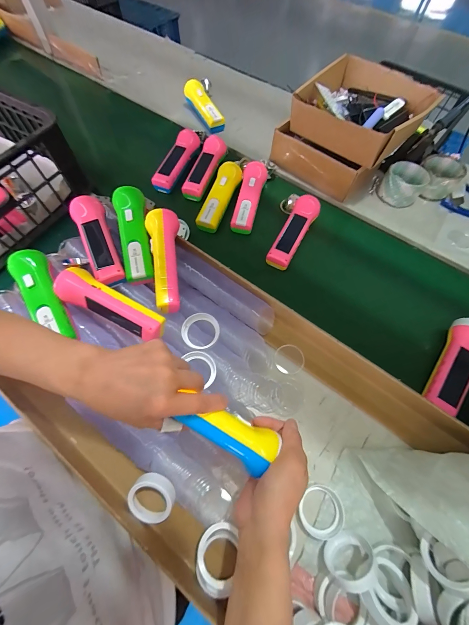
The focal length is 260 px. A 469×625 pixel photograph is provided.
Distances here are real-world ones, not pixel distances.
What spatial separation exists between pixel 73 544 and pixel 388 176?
753 millimetres

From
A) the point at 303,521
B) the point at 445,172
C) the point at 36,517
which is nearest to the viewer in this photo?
the point at 36,517

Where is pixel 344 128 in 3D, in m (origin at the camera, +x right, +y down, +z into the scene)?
(0.209, -0.348, 0.489)

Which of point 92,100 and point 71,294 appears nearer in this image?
point 71,294

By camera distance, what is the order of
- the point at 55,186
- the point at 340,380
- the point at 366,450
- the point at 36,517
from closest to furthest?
the point at 36,517, the point at 366,450, the point at 340,380, the point at 55,186

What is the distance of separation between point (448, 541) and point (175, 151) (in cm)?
74.9

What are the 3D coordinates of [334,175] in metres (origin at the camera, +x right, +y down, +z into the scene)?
(0.210, -0.288, 0.543)

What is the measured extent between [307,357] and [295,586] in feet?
0.881

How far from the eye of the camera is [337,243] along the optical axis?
55.6cm

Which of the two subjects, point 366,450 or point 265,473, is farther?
point 366,450

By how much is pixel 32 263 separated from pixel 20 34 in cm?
99.7

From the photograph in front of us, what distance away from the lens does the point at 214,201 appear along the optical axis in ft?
1.679

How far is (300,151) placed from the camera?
21.86 inches

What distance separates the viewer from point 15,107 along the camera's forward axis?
46.8cm

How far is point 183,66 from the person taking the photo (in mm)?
839

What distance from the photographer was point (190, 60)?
0.851 meters

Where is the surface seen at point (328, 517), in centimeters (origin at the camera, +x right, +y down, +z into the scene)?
(11.7, 25.7, 32.3)

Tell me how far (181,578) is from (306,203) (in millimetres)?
582

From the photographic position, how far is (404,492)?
0.301 m

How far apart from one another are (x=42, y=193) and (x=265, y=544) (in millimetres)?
618

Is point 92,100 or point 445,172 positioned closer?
point 445,172

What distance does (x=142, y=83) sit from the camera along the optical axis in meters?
0.799

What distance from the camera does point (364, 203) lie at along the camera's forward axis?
1.865 ft
